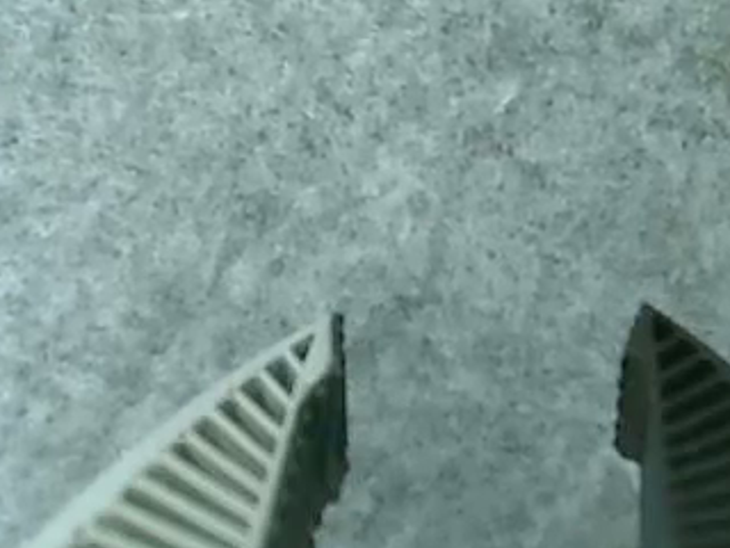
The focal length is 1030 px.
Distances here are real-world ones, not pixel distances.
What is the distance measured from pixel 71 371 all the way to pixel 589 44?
8.8 centimetres

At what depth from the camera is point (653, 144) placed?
0.154m

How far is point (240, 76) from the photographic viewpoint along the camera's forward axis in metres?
0.146

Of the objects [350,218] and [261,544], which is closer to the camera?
[261,544]

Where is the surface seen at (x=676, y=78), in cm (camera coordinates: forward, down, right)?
(15.5, -3.0, 4.8)

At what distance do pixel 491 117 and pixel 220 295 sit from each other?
0.154ft

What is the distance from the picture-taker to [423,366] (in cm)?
14.8

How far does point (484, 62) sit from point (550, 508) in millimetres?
65

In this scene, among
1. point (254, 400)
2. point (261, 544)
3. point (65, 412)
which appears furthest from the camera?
point (65, 412)

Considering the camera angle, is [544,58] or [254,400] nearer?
[254,400]

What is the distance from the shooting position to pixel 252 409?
11.1 cm

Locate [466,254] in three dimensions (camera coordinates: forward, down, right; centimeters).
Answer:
(15.0, -0.3, 1.5)

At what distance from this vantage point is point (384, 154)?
0.149 meters

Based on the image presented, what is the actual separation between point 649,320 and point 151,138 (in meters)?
0.072

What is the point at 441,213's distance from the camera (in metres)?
0.149

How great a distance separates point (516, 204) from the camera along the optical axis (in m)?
0.151

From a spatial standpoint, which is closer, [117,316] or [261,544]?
[261,544]

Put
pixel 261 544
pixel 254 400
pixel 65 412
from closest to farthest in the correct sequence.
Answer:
pixel 261 544
pixel 254 400
pixel 65 412

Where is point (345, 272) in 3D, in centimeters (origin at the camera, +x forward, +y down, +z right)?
(14.7, 0.0, -0.3)

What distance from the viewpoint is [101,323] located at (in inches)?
5.62

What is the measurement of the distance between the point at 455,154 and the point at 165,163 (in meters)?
0.041

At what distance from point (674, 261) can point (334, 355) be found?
0.200 feet

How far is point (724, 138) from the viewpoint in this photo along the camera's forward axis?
0.512ft
